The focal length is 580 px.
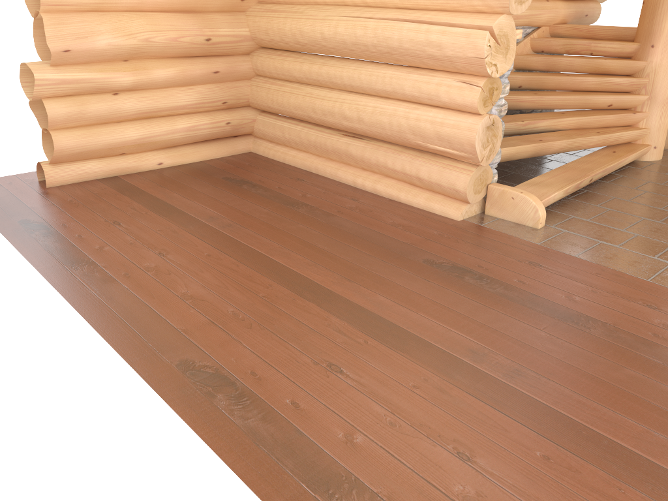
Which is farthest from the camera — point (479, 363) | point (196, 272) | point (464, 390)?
point (196, 272)

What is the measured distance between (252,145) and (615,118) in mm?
4174

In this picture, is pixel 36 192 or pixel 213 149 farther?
pixel 213 149

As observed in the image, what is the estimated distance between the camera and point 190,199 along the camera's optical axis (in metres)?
5.29

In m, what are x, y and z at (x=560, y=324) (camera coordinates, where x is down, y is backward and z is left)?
(0.43, -3.37, -1.32)

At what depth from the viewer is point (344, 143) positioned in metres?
5.81

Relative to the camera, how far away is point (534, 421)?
259 cm

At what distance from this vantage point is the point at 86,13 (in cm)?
532

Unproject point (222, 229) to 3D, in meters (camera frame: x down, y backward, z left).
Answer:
(-0.16, -4.63, 0.89)

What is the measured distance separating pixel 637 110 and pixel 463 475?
5892 millimetres

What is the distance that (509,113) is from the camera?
7342 mm

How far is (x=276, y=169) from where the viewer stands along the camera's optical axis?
20.5 feet

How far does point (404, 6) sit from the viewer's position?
4.98 m

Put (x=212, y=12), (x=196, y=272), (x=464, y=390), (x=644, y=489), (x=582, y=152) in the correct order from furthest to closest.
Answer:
(x=582, y=152) > (x=212, y=12) > (x=196, y=272) > (x=464, y=390) > (x=644, y=489)

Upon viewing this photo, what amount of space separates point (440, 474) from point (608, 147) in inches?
216

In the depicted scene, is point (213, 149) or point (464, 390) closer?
point (464, 390)

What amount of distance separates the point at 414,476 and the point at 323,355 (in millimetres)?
913

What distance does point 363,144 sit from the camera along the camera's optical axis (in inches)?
223

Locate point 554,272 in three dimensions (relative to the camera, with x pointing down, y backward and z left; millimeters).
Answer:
(152, -4016, -1533)

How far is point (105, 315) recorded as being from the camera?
133 inches

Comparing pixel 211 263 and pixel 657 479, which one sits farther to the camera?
pixel 211 263

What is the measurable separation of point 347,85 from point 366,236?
1783mm

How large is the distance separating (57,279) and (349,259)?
1.96m
